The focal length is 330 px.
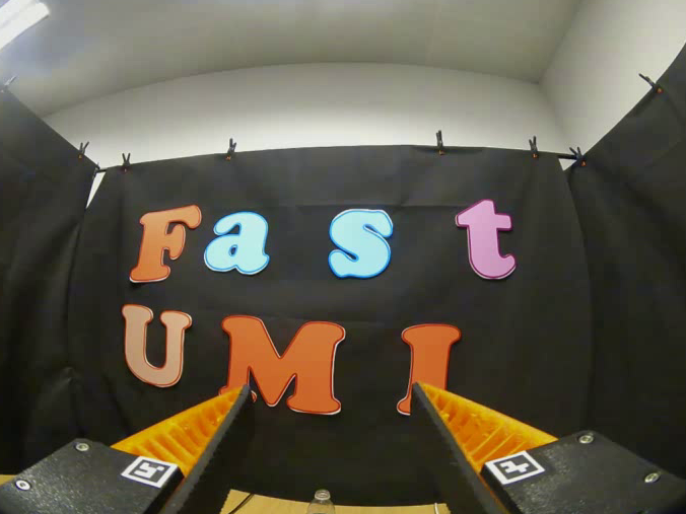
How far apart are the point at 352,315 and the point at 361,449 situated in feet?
1.240

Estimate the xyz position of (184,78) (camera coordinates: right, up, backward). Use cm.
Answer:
(-108.2, 139.0, -171.5)

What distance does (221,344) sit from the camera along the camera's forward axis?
0.721 metres

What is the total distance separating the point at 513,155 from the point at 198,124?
1.661 meters

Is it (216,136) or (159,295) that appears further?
(216,136)

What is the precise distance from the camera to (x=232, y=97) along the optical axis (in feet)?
5.568

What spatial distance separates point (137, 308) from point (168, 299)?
10.2cm

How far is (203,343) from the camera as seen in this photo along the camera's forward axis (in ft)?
2.365

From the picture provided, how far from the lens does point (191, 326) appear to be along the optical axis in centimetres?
73.0

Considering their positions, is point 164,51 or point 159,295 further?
point 164,51

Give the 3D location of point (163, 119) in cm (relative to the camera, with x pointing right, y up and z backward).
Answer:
(-109.3, 95.7, -160.1)

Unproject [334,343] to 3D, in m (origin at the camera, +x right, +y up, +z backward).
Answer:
(-0.018, -0.222, -0.713)

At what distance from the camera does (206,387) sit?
693mm

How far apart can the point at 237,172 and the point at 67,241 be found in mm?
607

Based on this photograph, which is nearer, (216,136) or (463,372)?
(463,372)

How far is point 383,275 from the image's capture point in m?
0.759

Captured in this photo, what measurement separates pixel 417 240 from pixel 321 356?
1.269ft

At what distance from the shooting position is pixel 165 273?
0.768m

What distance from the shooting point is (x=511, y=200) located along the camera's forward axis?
803 mm

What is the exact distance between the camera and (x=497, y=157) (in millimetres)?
838

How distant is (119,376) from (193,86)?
6.487ft
